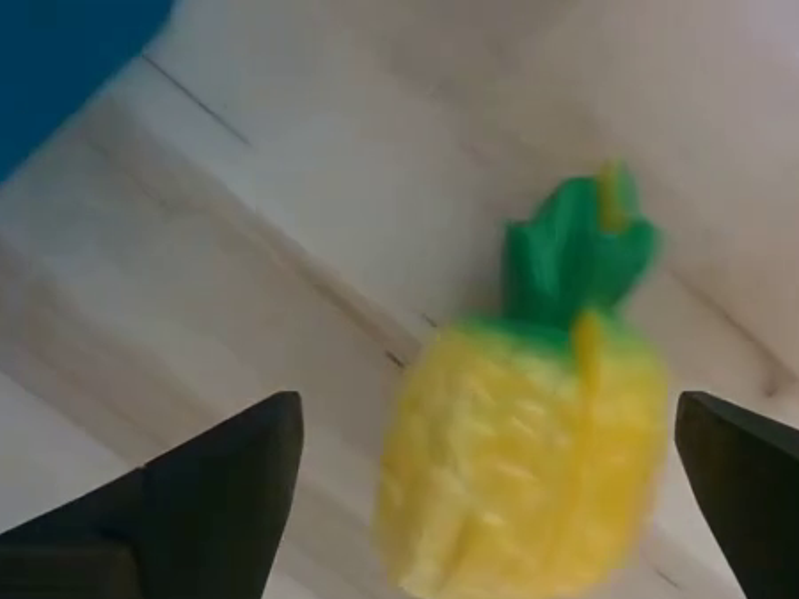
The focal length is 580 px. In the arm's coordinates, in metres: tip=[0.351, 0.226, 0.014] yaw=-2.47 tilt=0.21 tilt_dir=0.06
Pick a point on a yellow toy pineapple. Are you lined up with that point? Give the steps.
Yellow toy pineapple: pixel (528, 443)
Spot straight below the gripper: (507, 417)
Gap right in the image: about 0.005 m
Gap up in the image: about 0.004 m
Image right, in the arm's axes = (cos(yaw), sin(yaw)) = (cos(-2.47), sin(-2.47)) = (-0.783, -0.622)
Image up, in the arm's axes = (-sin(yaw), cos(yaw)) = (0.622, -0.783)
Move = gap right * image right + gap up * image up = 0.005 * (-0.783, -0.622) + 0.004 * (0.622, -0.783) = (-0.001, -0.006) m
Target = tip + move = (0.351, 0.226) + (-0.001, -0.006) = (0.350, 0.220) m
Distance to move = sqrt((-0.001)^2 + (-0.006)^2) = 0.006 m
Lined up (within 0.02 m)? 0.006 < 0.02, so yes
